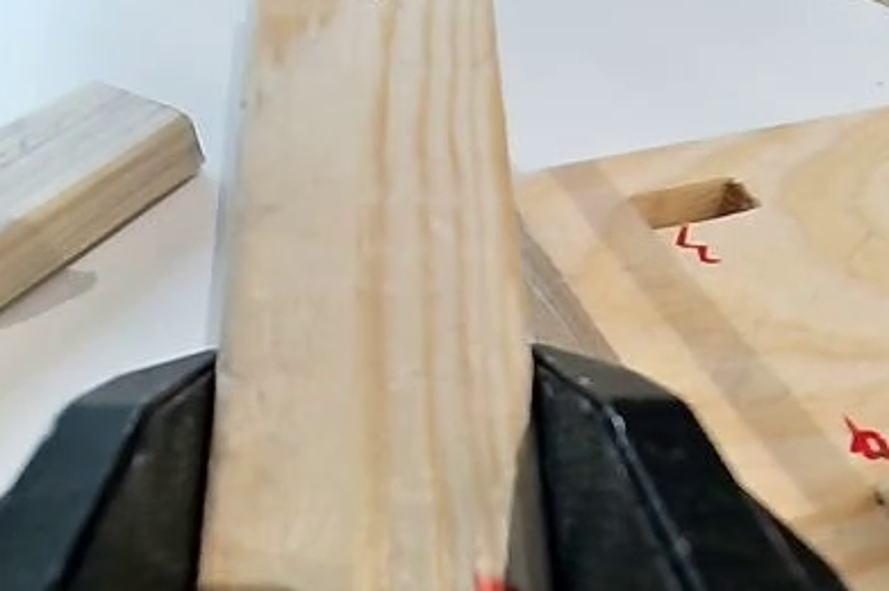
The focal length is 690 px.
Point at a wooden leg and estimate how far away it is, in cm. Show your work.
Location: (364, 121)
Endpoints: (223, 248), (519, 248)
Size in the image = 519 - 223 = 296 px
Real size ≈ 4.2 cm
Depth = focal length · real size / size in the image = 690 · 4.2 / 296 = 9.8 cm
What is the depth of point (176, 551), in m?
0.076
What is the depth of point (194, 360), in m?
0.090
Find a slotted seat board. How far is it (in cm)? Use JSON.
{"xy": [785, 308], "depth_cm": 16.6}
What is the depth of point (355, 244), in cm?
9.7
